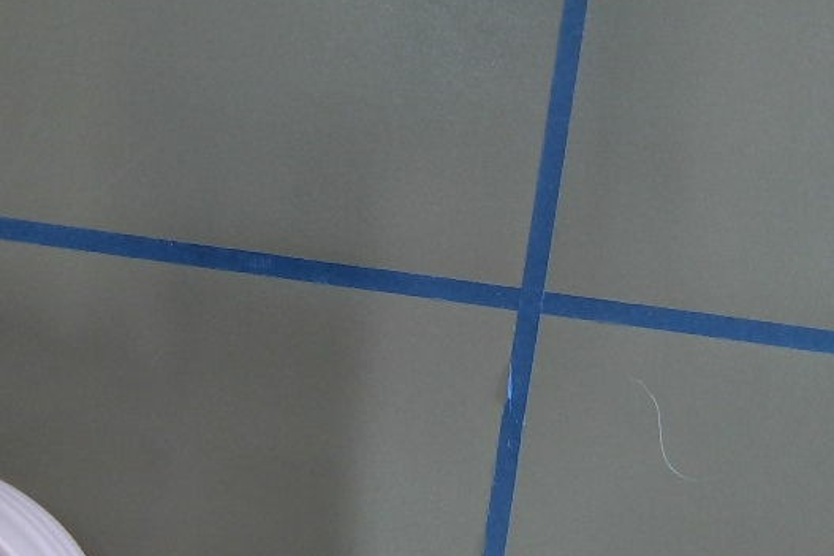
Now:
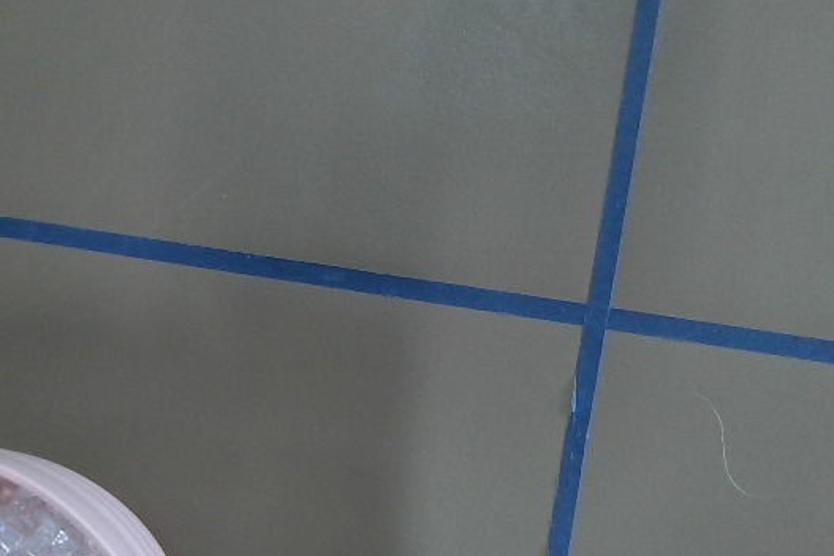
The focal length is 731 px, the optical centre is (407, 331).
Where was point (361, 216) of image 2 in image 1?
[288, 200]
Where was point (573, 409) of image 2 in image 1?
[509, 396]
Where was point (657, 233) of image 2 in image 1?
[591, 215]
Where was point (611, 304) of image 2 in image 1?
[546, 288]
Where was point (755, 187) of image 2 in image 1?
[689, 167]
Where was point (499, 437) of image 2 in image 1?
[434, 426]
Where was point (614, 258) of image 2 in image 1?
[549, 242]
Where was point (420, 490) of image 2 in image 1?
[355, 482]
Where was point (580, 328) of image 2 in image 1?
[515, 313]
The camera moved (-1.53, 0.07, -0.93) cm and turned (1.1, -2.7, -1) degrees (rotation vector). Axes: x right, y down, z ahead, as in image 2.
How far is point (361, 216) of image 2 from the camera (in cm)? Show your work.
Match in image 1: (288, 200)
Lens distortion: small
Corrected for the turn = (288, 200) rotated by (-1.1, 2.7, 1) degrees = (326, 213)
Parallax in x = 326 - 361 = -35 px
Pixels from centre = 326 - 407 = -81 px
Depth = (focal length * move right - pixels from centre * move ahead) / parallax = (731 * (-1.53) - (-81) * (-0.93)) / (-35) = (-1118.43 - 75.33) / (-35) = -1193.76 / (-35) = 34.1 cm
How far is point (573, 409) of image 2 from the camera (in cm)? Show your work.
Match in image 1: (509, 396)
Lens distortion: small
Corrected for the turn = (509, 396) rotated by (-1.1, 2.7, 1) degrees = (543, 413)
Parallax in x = 543 - 573 = -30 px
Pixels from centre = 543 - 407 = 136 px
Depth = (focal length * move right - pixels from centre * move ahead) / parallax = (731 * (-1.53) - 136 * (-0.93)) / (-30) = (-1118.43 - (-126.48)) / (-30) = -991.95 / (-30) = 33.1 cm
